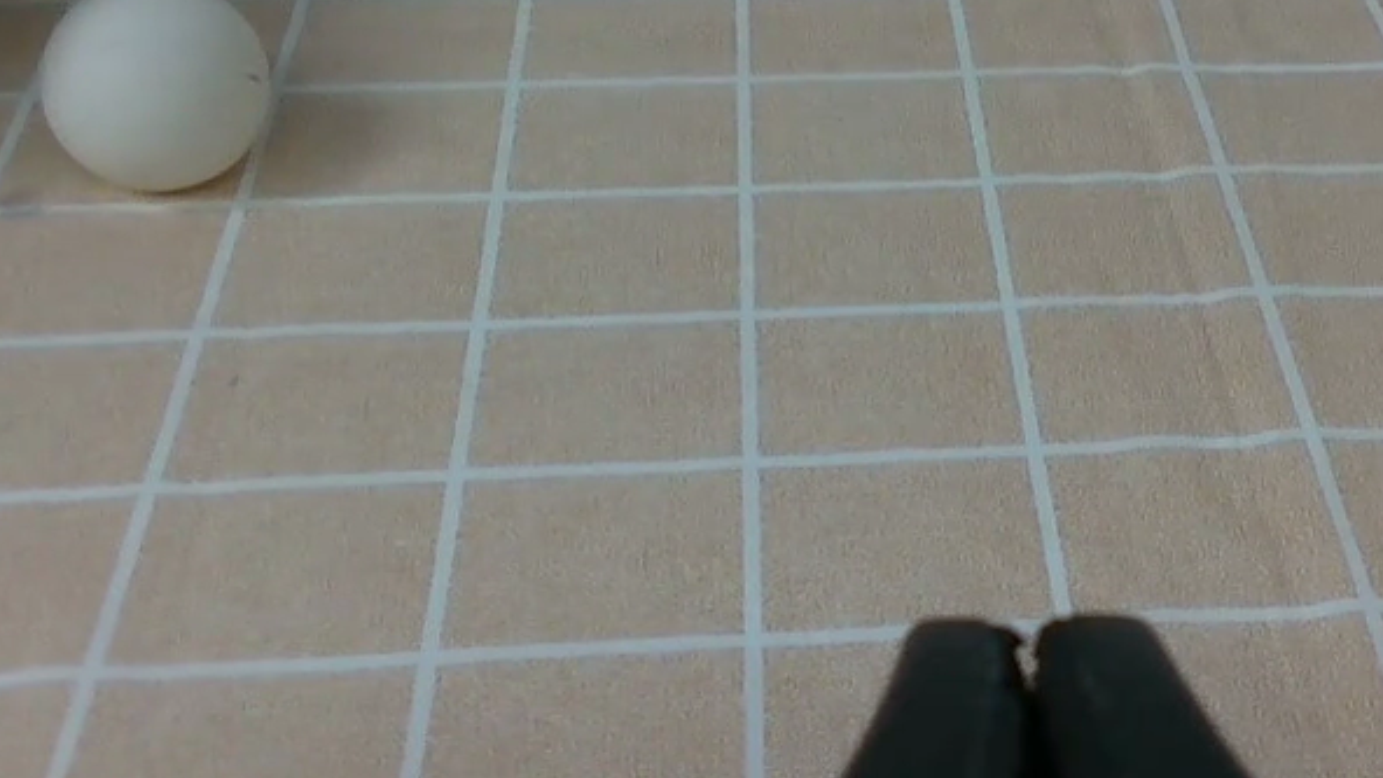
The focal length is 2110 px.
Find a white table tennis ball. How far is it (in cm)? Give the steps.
Location: (150, 61)
Edge pixels: (75, 5), (232, 162)
Span in the image = √((232 − 75)² + (162 − 5)²) = 222 px
Real span ≈ 4.0 cm
Distance from the camera = focal length × real span / span in the image = 2110 × 4.0 / 222 = 38.0 cm
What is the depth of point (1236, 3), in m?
0.474
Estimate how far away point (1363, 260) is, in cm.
40.0
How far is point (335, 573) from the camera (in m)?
0.334
